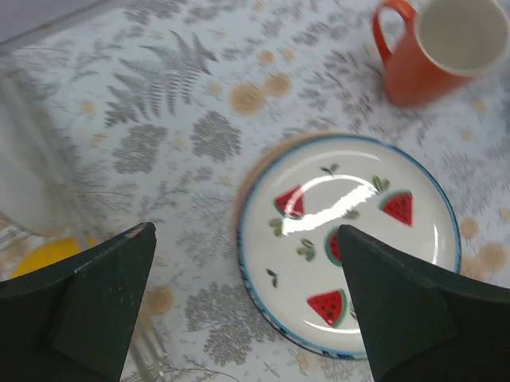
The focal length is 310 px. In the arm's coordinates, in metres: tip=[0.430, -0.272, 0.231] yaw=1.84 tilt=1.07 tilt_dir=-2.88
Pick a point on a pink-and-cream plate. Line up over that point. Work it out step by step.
Pink-and-cream plate: at (321, 182)
Going straight down, the gripper lands at: (245, 242)
Error right in the image ≈ 0.077 m
Error up in the image ≈ 0.062 m
Image right, in the arm's axes = (cos(yaw), sin(yaw)) = (cos(1.84), sin(1.84)) = (-0.266, 0.964)
Image up, in the arm's axes = (-sin(yaw), cos(yaw)) = (-0.964, -0.266)
Move = error right × image right + error up × image up = 0.077 × (-0.266, 0.964) + 0.062 × (-0.964, -0.266) = (-0.080, 0.058) m
New position = tip + move = (0.430, -0.272) + (-0.080, 0.058) = (0.350, -0.214) m
Distance to move = √((-0.080)² + 0.058²) = 0.099 m
Lined up already (within 0.02 m)? 0.099 ≥ 0.02, so no
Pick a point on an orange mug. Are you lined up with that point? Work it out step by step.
Orange mug: at (456, 40)
Going straight down, the gripper lands at: (245, 242)
Error right in the image ≈ 0.203 m
Error up in the image ≈ 0.195 m
Image right, in the arm's axes = (cos(yaw), sin(yaw)) = (cos(1.84), sin(1.84)) = (-0.266, 0.964)
Image up, in the arm's axes = (-sin(yaw), cos(yaw)) = (-0.964, -0.266)
Move = error right × image right + error up × image up = 0.203 × (-0.266, 0.964) + 0.195 × (-0.964, -0.266) = (-0.242, 0.144) m
New position = tip + move = (0.430, -0.272) + (-0.242, 0.144) = (0.188, -0.128) m
Distance to move = √((-0.242)² + 0.144²) = 0.282 m
Lined up (within 0.02 m)? 0.282 ≥ 0.02, so no
